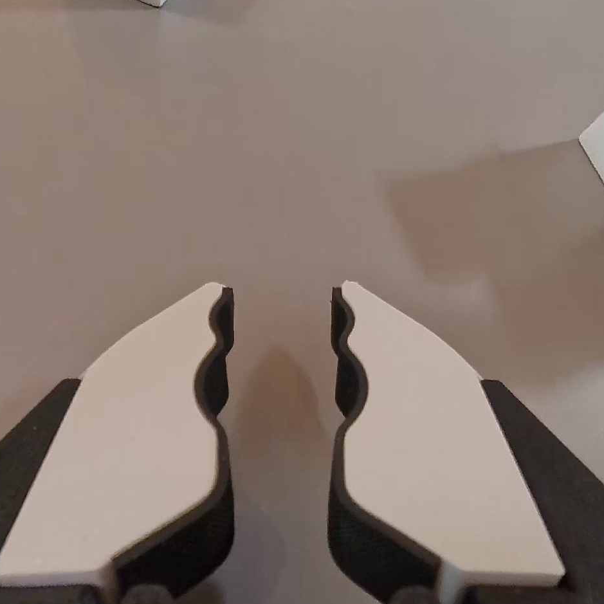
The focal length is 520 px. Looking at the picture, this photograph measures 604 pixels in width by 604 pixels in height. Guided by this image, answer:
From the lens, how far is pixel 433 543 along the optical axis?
0.07 metres

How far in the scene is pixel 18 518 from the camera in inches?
2.63

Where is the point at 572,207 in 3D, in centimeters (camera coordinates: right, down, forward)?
(13.2, -4.5, 26.0)

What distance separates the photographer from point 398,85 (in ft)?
0.86

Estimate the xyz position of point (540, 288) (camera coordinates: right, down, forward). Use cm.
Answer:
(10.4, -0.5, 22.9)

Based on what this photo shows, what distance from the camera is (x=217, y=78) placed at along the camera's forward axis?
8.98 inches

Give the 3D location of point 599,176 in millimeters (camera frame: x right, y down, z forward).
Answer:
(155, -64, 277)

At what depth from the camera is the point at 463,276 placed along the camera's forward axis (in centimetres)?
21.9

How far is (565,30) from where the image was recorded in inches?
13.11

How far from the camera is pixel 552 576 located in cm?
6.2

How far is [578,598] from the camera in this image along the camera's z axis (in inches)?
2.35

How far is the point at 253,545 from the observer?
148 mm
